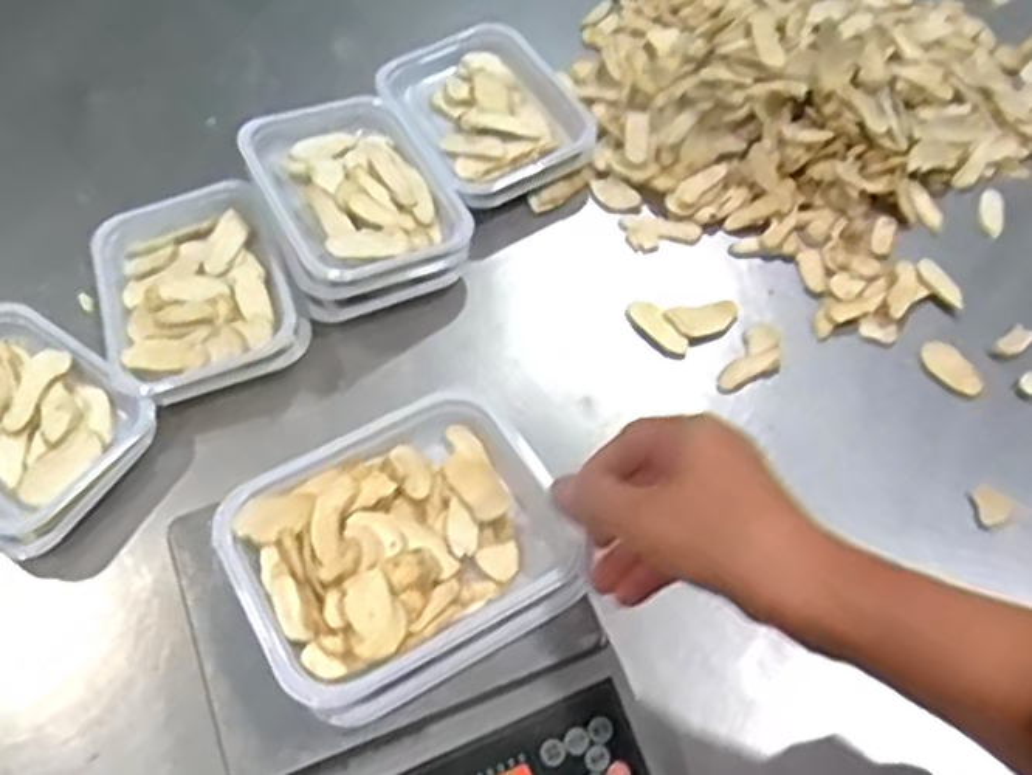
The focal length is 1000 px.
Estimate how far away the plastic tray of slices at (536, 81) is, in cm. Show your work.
Edges: (436, 42), (547, 184)
Actual size: about 13.2 cm
Apparent size = sqrt((547 - 436)^2 + (184 - 42)^2) = 180 px
Distance = focal length * actual size / apparent size = 1000 * 13.2 / 180 = 73.3 cm
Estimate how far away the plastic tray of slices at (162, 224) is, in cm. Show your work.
Edges: (108, 362), (302, 301)
Actual size: about 13.5 cm
Apparent size = sqrt((302 - 108)^2 + (362 - 301)^2) = 203 px
Distance = focal length * actual size / apparent size = 1000 * 13.5 / 203 = 66.5 cm
